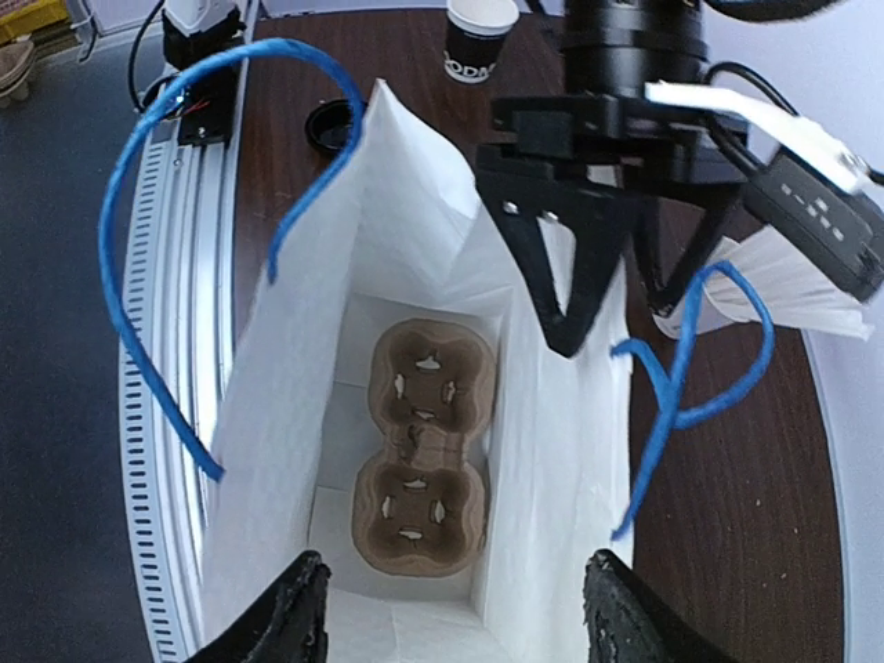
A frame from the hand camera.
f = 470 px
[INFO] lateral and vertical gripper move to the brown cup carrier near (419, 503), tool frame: 1.1 inches to the left; 8.6 inches down
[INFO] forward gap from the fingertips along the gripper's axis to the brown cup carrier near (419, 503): 9.5 inches
